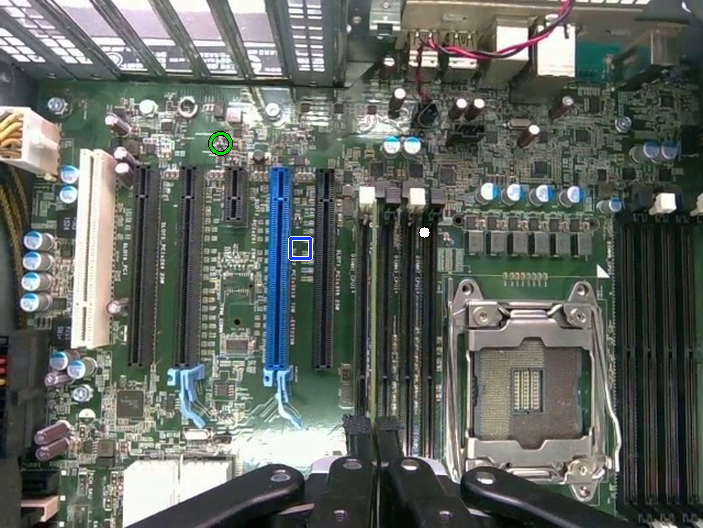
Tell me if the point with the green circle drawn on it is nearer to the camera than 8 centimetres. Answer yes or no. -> no
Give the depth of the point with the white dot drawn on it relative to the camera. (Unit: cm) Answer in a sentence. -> Along the camera's viewing axis, the point with the white dot drawn on it is 20.5 centimetres out.
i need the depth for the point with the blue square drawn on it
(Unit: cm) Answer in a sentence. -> The point with the blue square drawn on it is at a depth of 20.6 centimetres.
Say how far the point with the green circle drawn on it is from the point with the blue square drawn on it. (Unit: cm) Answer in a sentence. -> The Euclidean distance from the point with the green circle drawn on it to the point with the blue square drawn on it measures 6.3 centimetres.
